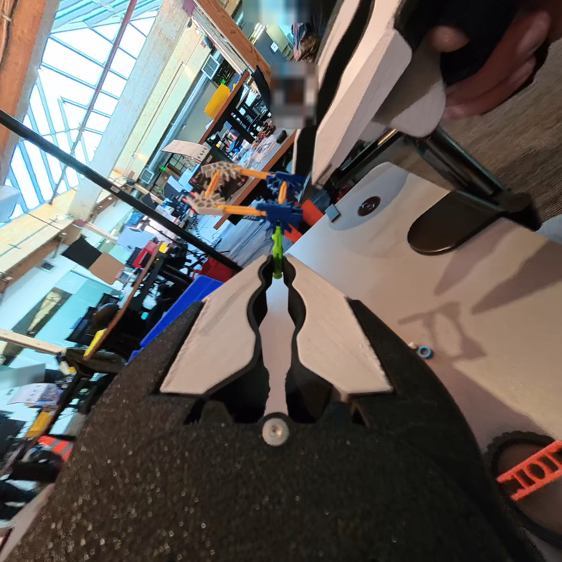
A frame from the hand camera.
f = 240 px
[request] Where along the depth axis is the green rod located at (277, 252), counting from the camera?
[reply] Around 12.9 centimeters
[request] Report the depth value at the surface at (225, 558).
[reply] Around 3.6 centimeters
[request] Hey, which is nearer the camera, the surface at (116, 52) or the surface at (117, 464)?
[reply] The surface at (117, 464)
[request] Can you tell how far the surface at (75, 397) is from the camera?
[reply] Around 338.0 centimeters
[request] Compared to the surface at (428, 369), how much farther from the lens is the surface at (275, 167)?
[reply] Around 128.6 centimeters
[request] What's the distance to the surface at (10, 310) from the camera position?
[reply] Around 497.0 centimeters
